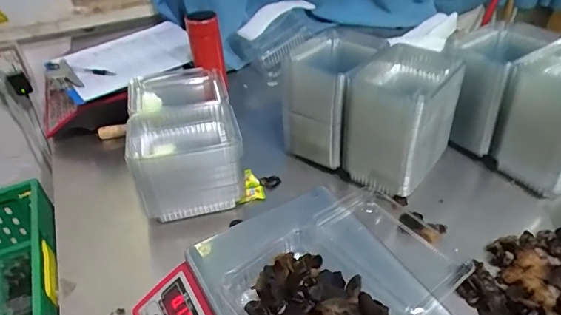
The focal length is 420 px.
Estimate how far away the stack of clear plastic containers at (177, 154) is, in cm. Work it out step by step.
Endpoints: (184, 69), (183, 218)
True span ≈ 28.0 cm
Span in the image = sqrt((184 - 183)^2 + (218 - 69)^2) = 149 px
Distance = focal length * true span / span in the image = 420 * 28.0 / 149 = 78.9 cm
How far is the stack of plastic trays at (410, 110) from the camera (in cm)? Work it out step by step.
Endpoints: (413, 45), (378, 190)
True span ≈ 26.4 cm
Span in the image = sqrt((413 - 378)^2 + (190 - 45)^2) = 149 px
Distance = focal length * true span / span in the image = 420 * 26.4 / 149 = 74.4 cm
